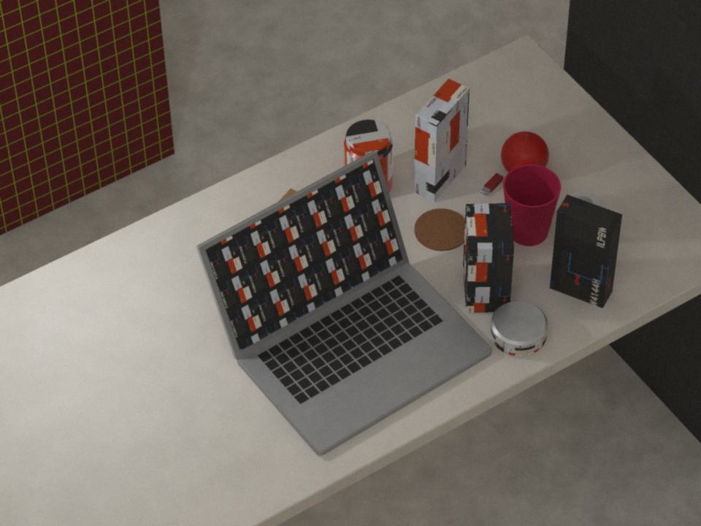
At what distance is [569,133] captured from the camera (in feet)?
11.715

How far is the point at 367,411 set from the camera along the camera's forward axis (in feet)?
10.492

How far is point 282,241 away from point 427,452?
35.74 inches

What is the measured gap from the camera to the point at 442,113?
3.355 metres

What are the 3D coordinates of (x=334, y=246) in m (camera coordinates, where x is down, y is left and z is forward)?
(-0.025, 0.025, 3.298)

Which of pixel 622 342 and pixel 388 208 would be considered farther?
pixel 622 342

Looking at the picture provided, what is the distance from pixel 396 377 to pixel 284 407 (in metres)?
0.173

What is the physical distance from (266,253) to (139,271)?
25.5cm

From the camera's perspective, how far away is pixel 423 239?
3.421 meters

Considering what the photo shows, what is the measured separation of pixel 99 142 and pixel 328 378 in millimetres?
1288

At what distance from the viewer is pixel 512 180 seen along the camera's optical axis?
133.36 inches

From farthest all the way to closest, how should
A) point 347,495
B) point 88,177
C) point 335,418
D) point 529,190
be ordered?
point 88,177
point 347,495
point 529,190
point 335,418

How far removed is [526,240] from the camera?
11.164ft

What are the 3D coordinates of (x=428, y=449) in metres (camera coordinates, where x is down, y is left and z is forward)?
(0.344, -0.143, 4.037)

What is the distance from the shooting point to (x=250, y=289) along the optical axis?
324.0cm

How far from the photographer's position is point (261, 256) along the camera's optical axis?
3.233 meters

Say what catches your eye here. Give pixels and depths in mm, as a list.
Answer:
- can (518, 329): 3265 mm
- cup (531, 201): 3430 mm
